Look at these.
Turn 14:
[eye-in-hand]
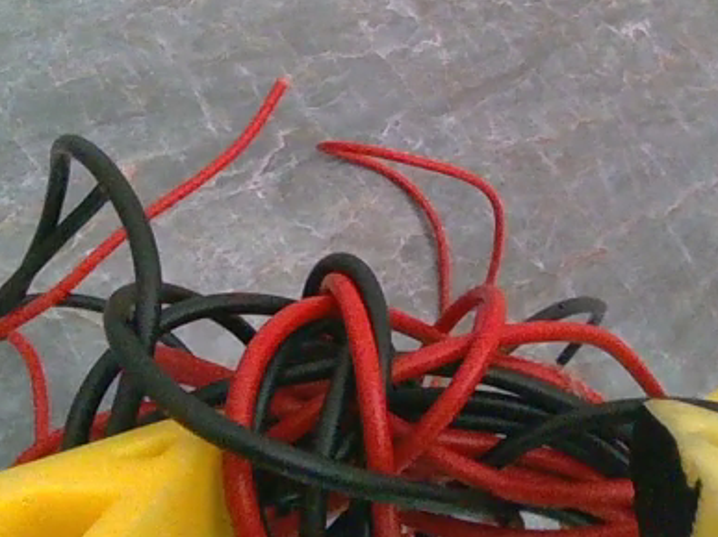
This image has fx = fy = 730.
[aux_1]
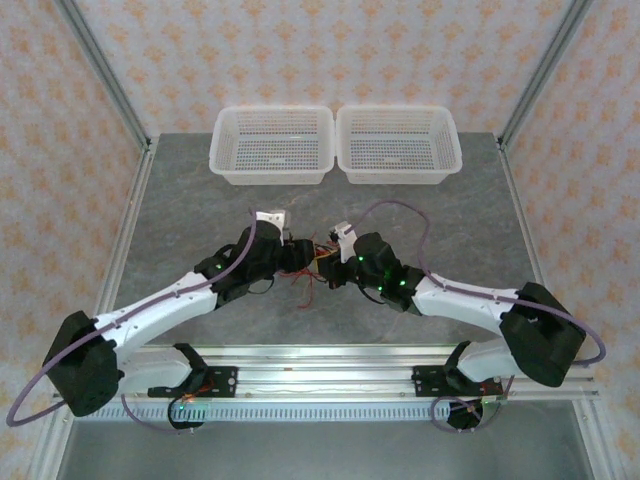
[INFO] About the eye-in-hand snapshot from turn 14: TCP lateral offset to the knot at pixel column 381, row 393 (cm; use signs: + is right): -0.7
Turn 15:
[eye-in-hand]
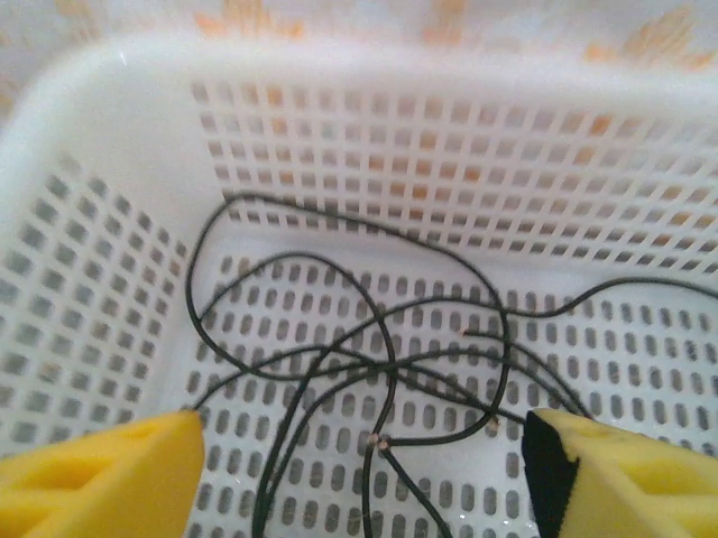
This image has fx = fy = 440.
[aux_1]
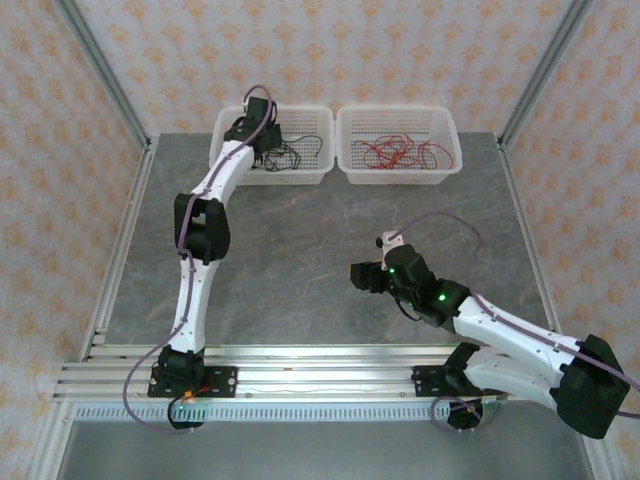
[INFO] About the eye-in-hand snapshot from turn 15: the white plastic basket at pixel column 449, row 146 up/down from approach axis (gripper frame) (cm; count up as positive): 3.9
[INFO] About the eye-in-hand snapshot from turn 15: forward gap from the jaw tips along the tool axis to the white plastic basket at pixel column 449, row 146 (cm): 11.8
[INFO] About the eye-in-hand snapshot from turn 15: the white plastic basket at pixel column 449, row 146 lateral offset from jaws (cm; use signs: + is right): 3.7
